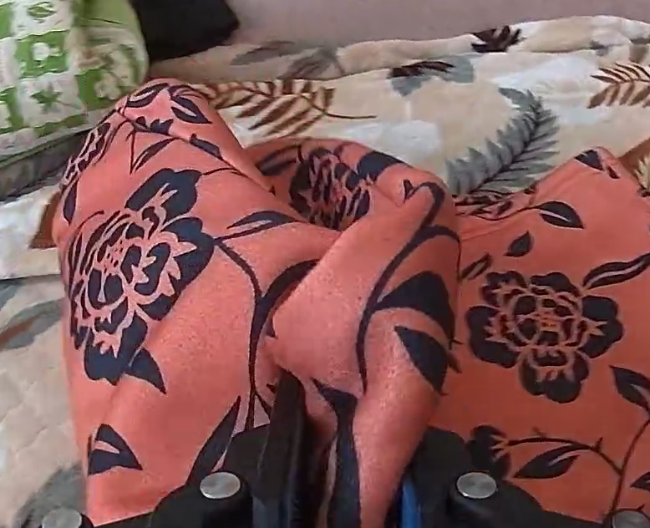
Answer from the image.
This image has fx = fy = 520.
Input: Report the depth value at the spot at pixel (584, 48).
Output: 47 cm or so.
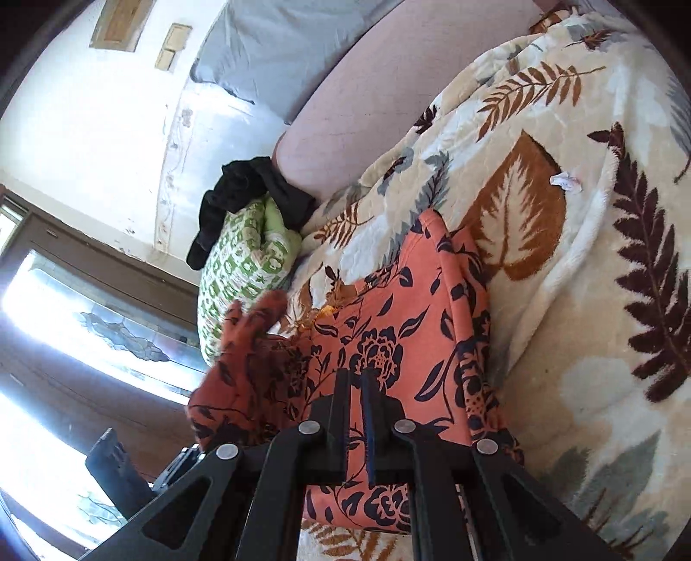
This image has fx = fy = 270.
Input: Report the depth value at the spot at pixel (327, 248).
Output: 49 cm or so.
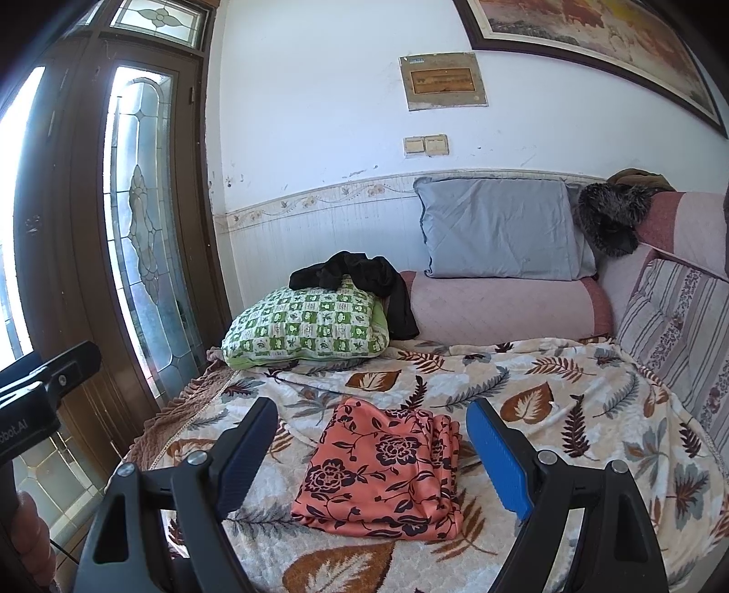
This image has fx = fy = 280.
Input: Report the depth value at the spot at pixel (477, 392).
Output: 62 cm or so.
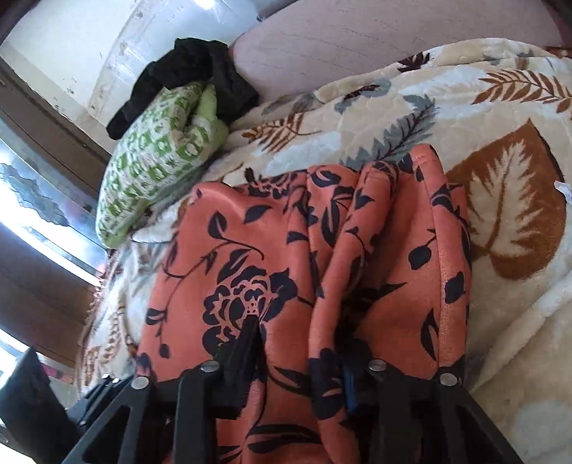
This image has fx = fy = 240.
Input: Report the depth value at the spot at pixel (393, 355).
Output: 8 cm or so.
